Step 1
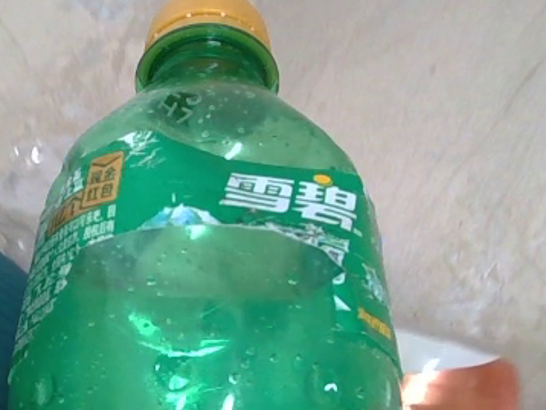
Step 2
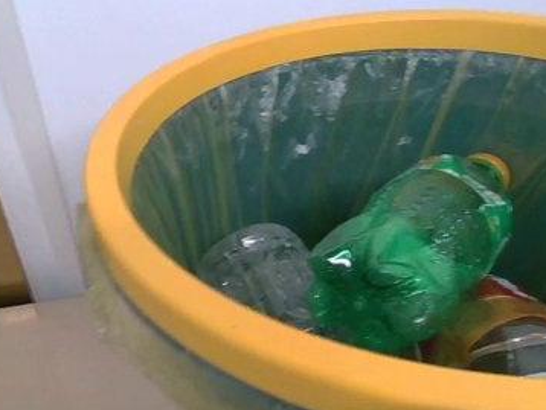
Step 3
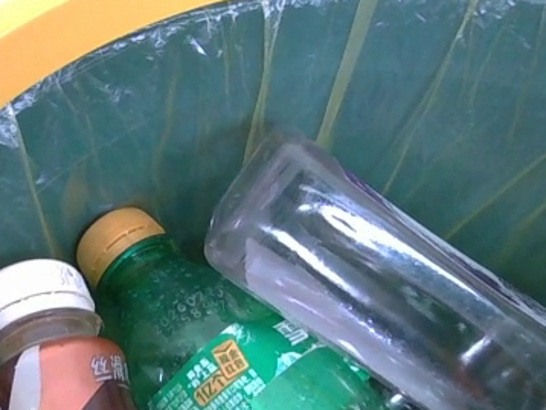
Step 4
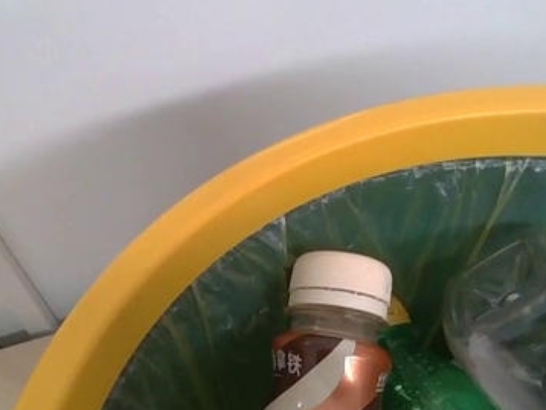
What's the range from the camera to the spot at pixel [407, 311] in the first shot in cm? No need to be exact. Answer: 21 cm
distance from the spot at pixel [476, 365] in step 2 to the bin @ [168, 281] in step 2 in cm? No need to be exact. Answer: 12 cm
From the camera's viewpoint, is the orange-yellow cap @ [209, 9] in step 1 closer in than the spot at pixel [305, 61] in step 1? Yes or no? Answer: Yes
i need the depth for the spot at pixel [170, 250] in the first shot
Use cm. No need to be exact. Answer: 8 cm
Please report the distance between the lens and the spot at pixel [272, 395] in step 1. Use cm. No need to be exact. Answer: 7 cm
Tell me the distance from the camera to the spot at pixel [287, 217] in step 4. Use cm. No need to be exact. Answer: 19 cm
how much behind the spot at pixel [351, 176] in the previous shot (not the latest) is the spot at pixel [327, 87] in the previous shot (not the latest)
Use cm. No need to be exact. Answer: 3 cm
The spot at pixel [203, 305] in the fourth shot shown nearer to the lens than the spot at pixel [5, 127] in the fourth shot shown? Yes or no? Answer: Yes
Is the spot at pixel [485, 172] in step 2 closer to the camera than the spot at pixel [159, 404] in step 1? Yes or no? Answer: No
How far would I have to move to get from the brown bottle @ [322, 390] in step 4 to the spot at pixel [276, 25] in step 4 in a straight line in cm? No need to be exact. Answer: 27 cm
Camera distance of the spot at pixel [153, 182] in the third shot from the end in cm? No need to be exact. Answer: 27 cm
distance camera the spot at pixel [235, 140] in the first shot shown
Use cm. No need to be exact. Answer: 9 cm
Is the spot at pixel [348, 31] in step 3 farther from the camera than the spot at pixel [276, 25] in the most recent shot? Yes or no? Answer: No
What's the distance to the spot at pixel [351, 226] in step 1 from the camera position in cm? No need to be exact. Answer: 9 cm
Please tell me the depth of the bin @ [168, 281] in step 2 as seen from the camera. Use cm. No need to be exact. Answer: 16 cm
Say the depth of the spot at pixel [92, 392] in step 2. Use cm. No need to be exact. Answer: 50 cm
